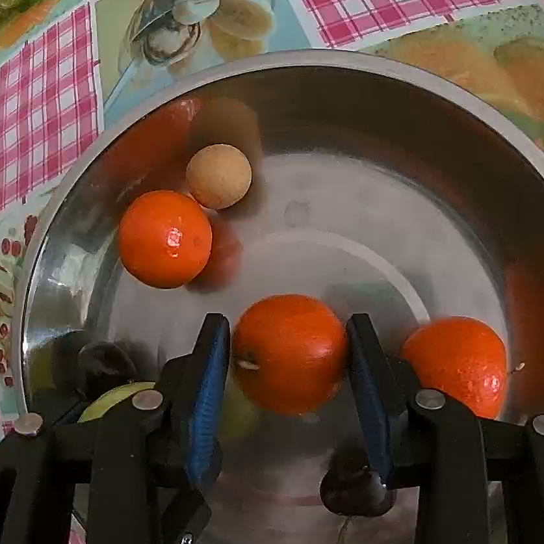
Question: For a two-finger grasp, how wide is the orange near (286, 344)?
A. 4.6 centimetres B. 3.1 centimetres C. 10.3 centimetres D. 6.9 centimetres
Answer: B

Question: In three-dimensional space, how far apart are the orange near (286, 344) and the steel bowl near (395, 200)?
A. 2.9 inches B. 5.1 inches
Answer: A

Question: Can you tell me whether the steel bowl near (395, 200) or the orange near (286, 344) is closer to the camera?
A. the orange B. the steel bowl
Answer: A

